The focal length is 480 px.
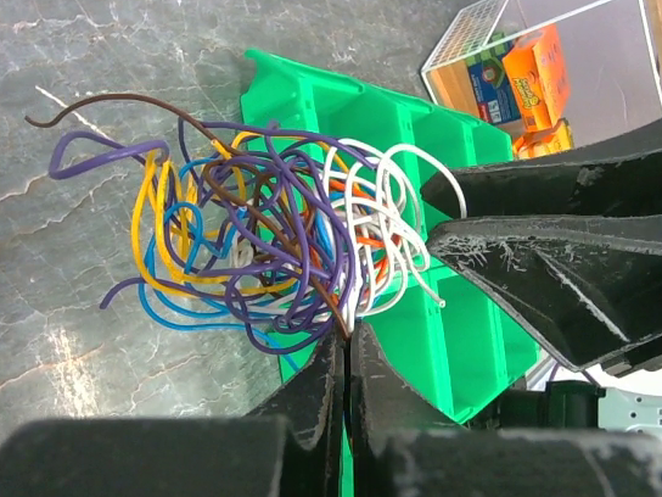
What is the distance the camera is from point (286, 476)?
0.039 m

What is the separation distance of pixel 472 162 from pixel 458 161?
16 mm

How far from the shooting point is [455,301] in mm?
509

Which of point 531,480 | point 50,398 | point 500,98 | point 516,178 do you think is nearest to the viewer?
point 531,480

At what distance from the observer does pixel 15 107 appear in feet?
0.866

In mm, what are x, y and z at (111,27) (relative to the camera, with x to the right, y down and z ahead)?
(-137, -138, 309)

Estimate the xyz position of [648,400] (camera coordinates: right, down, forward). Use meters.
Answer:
(0.347, 0.166, 0.495)

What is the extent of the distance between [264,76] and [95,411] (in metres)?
0.245

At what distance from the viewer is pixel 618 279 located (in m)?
0.161

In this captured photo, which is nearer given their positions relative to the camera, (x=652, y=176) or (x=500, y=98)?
(x=652, y=176)

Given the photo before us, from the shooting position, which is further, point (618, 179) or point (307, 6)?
point (307, 6)

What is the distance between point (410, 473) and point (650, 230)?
0.486ft

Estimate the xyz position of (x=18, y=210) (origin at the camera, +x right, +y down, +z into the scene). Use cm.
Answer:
(-16.5, -2.0, 25.9)

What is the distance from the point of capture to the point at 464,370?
512 millimetres

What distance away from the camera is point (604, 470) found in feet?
0.098

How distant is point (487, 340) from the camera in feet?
1.608

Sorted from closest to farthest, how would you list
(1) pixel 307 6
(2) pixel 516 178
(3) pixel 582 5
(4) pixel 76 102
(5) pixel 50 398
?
(2) pixel 516 178
(5) pixel 50 398
(4) pixel 76 102
(1) pixel 307 6
(3) pixel 582 5

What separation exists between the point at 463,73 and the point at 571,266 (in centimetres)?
56.8

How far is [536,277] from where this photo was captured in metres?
0.166

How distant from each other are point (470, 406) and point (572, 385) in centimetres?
15.1

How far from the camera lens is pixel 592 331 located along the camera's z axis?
17.3cm

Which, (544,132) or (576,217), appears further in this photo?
(544,132)

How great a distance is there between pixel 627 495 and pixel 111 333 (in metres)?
0.299
